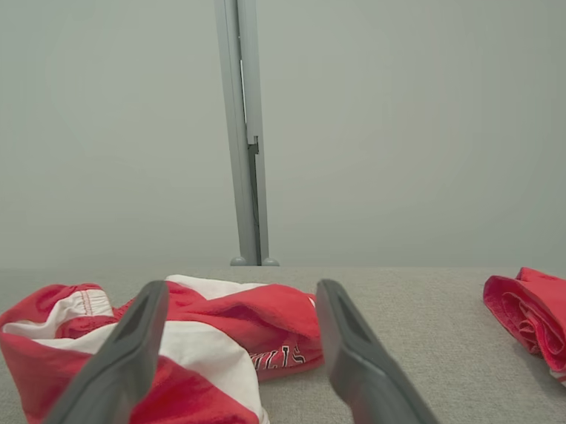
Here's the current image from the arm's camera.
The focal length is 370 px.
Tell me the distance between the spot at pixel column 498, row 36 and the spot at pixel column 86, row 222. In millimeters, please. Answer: 895 mm
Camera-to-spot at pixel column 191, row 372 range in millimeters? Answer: 199 mm
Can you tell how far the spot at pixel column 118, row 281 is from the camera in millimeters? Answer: 446 mm
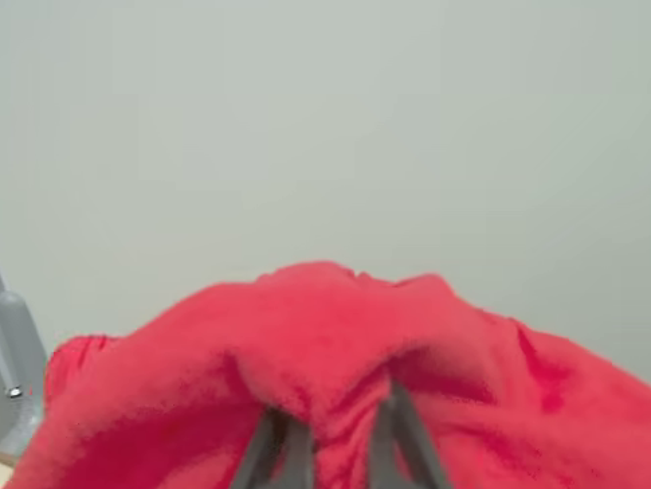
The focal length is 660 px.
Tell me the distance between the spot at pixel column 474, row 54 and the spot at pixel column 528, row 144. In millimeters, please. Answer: 84 mm
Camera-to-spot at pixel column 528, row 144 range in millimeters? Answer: 558 mm
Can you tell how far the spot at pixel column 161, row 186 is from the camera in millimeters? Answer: 679 mm
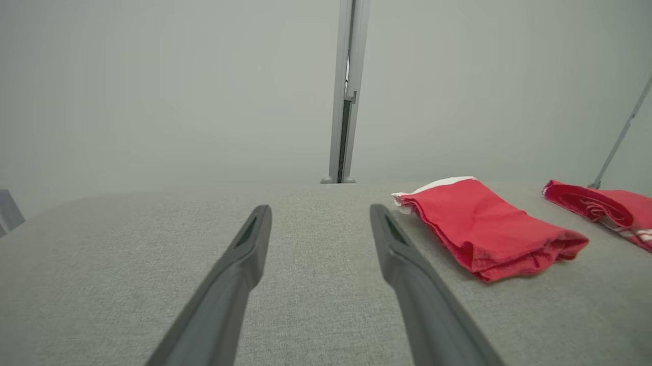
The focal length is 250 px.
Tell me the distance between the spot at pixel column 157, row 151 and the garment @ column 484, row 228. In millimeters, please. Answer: 795 mm
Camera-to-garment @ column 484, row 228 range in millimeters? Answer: 300 mm
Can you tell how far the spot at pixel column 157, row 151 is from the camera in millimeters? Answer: 697 mm
